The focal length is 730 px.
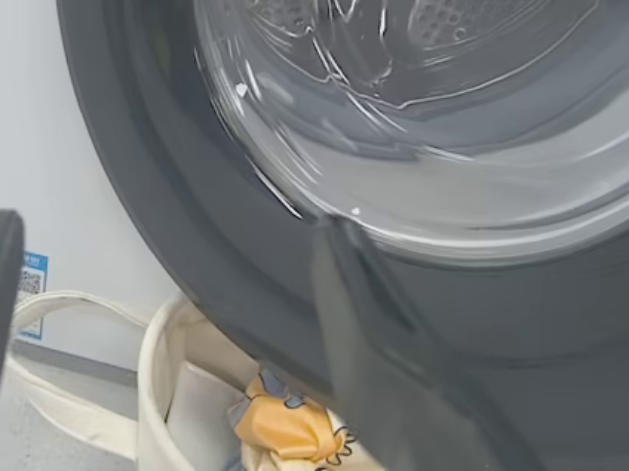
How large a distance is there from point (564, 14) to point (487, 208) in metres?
0.14

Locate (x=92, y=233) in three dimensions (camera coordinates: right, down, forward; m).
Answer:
(-0.187, 0.001, 0.613)

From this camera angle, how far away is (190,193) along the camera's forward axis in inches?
20.54

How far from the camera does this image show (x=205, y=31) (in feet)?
1.61

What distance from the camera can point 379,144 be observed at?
0.55 m

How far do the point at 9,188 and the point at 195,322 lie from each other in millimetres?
191

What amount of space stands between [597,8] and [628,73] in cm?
5.3

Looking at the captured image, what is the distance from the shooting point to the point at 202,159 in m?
0.52

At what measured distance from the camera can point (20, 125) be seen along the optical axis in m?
0.55

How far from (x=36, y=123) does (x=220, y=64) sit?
162 millimetres

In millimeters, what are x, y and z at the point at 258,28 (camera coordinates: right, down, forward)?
(-37, -143, 504)

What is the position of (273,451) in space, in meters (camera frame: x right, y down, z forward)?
(-0.026, 0.133, 0.471)

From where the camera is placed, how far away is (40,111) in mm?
541

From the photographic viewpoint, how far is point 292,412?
48.0 centimetres

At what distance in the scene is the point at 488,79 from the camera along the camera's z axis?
0.53 m

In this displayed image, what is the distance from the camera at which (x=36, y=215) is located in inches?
23.59
